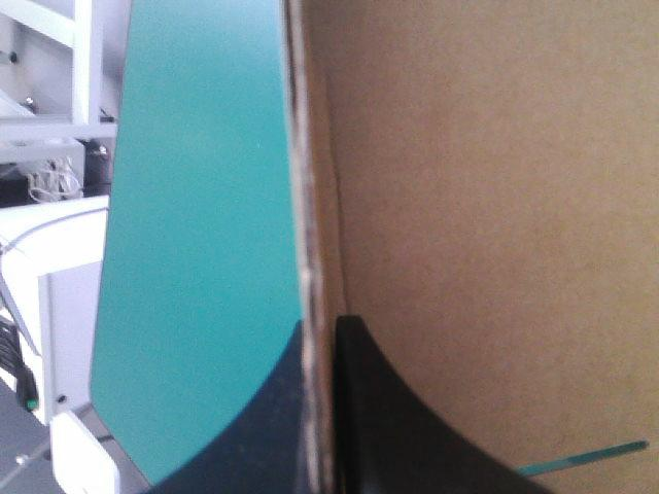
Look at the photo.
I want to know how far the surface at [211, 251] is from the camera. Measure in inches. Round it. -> Approximately 16 inches.
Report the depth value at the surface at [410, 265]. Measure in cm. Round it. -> Approximately 17 centimeters.
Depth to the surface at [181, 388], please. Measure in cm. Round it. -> Approximately 49 centimeters.
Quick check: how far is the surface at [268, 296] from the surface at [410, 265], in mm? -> Approximately 229 millimeters.
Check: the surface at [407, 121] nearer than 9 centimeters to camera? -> No.
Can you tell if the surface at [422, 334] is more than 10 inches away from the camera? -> No.
